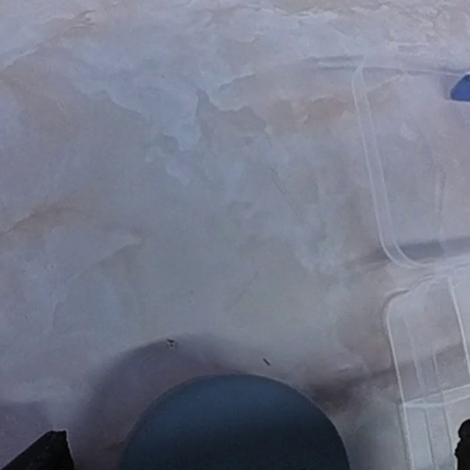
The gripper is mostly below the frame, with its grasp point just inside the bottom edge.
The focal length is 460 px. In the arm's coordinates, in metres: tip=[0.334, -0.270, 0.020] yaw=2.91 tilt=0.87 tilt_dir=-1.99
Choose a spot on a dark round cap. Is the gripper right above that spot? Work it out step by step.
Dark round cap: pixel (234, 458)
Where the gripper would land: (265, 458)
Gap right in the image: about -0.008 m
Gap up in the image: about 0.001 m
Image right, in the arm's axes = (cos(yaw), sin(yaw)) = (cos(2.91), sin(2.91)) = (-0.973, 0.230)
Image up, in the arm's axes = (-sin(yaw), cos(yaw)) = (-0.230, -0.973)
Move = gap right * image right + gap up * image up = -0.008 * (-0.973, 0.230) + 0.001 * (-0.230, -0.973) = (0.008, -0.003) m
Target = tip + move = (0.334, -0.270) + (0.008, -0.003) = (0.342, -0.273) m
Distance to move = sqrt(0.008^2 + (-0.003)^2) = 0.009 m
Lined up (within 0.02 m)? 0.009 < 0.02, so yes
